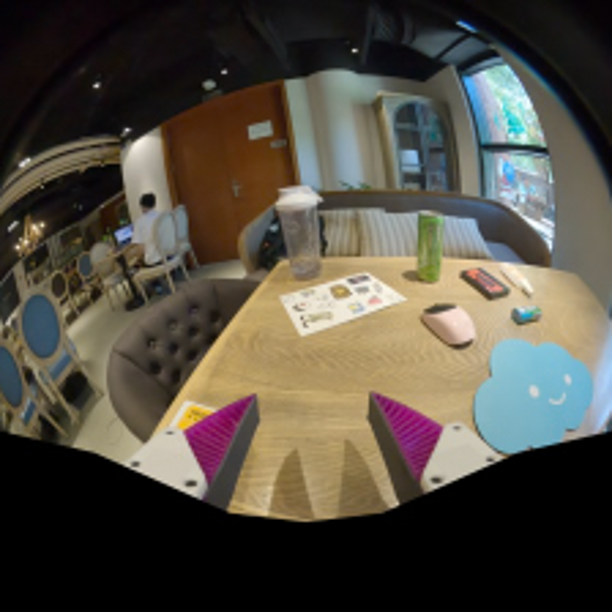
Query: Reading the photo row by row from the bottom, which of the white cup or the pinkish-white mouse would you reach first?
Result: the pinkish-white mouse
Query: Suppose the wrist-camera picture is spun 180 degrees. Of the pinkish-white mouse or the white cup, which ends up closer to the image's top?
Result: the pinkish-white mouse
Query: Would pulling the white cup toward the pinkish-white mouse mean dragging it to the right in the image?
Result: yes
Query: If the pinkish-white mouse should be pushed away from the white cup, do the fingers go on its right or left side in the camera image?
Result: left
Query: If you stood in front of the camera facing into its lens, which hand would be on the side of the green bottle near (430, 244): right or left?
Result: left
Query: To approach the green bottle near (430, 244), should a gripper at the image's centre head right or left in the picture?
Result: right
